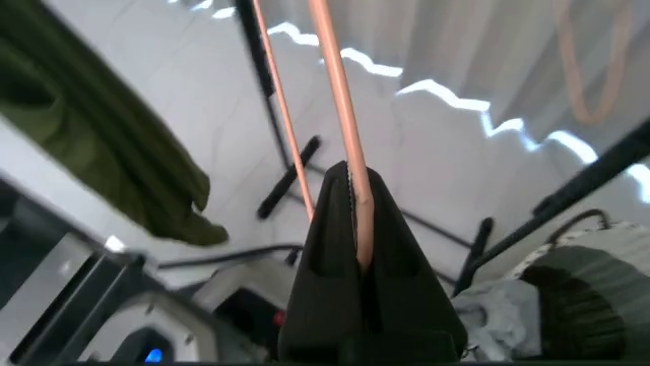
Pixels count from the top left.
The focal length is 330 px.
The point at (x=462, y=115) lies at roughly 1.38 m from the camera.
The point at (x=596, y=319) lies at roughly 0.89 m from the camera.
The point at (x=449, y=102) lies at roughly 1.41 m from the camera.
The point at (x=521, y=40) lies at roughly 1.06 m from the camera.
